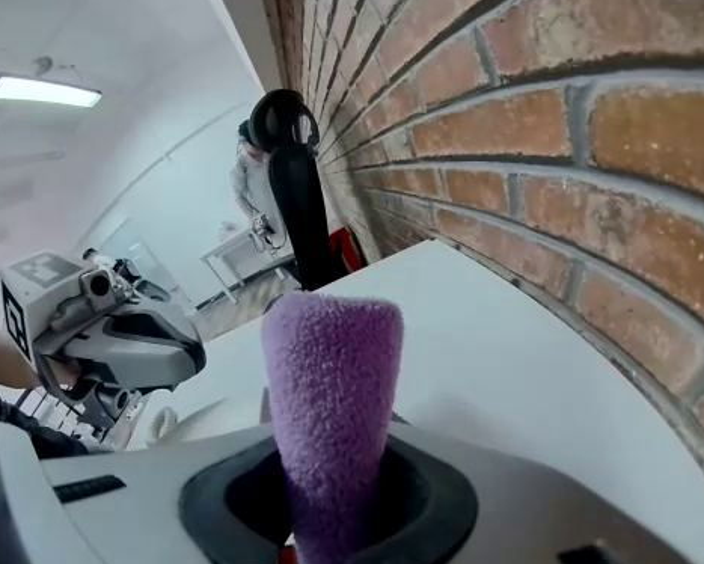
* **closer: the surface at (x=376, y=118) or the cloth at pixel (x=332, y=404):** The cloth at pixel (x=332, y=404)
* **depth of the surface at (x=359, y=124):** 47 cm
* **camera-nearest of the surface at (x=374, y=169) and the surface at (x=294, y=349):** The surface at (x=294, y=349)
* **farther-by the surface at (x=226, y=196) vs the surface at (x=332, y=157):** 167 cm
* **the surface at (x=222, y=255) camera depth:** 296 cm
